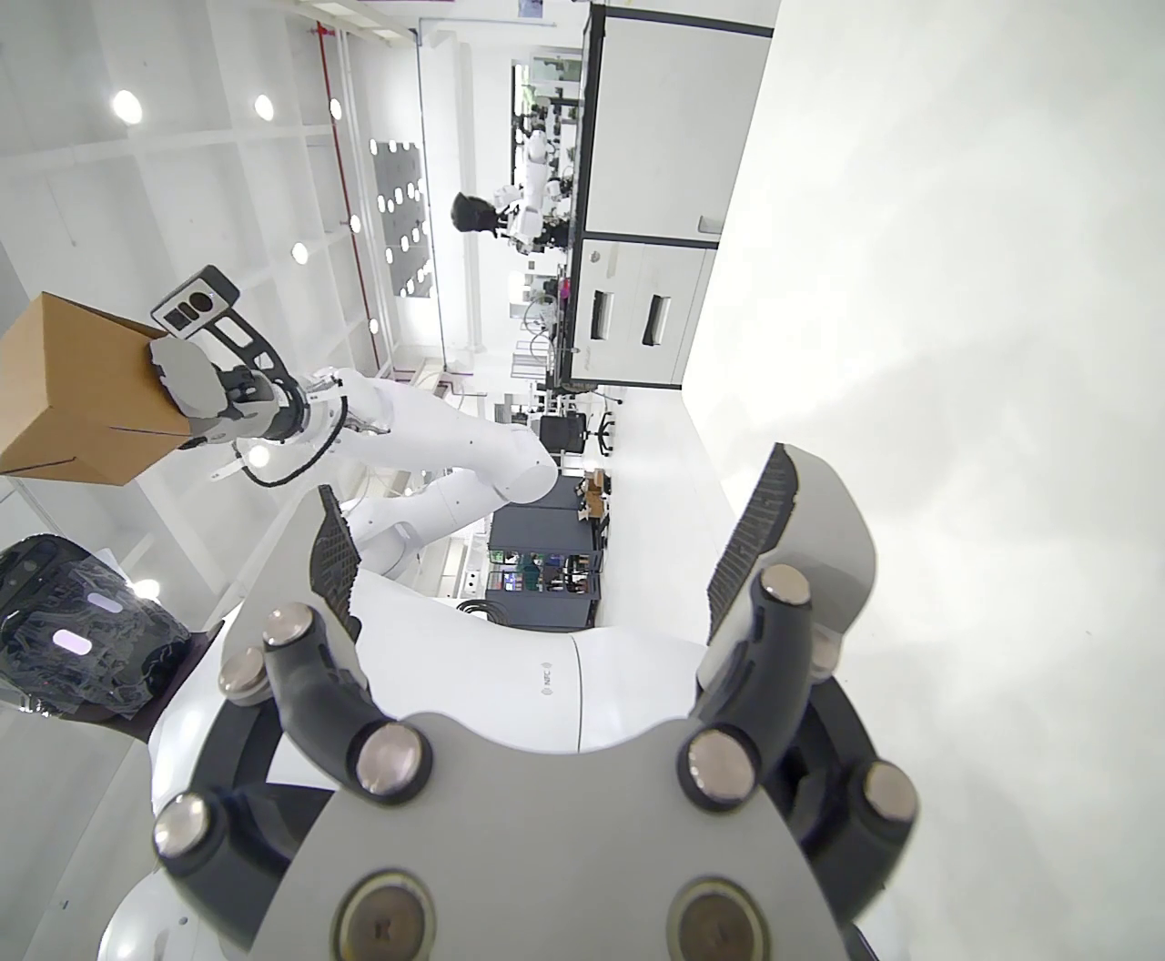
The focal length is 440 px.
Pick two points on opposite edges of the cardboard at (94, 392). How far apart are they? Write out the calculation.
Real size ≈ 11.1 cm
Edge pixels: (94, 309), (94, 482)
Size in the image = 482 − 309 = 173 px
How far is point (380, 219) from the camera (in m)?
6.076
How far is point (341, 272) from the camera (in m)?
5.846
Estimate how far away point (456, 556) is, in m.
6.488
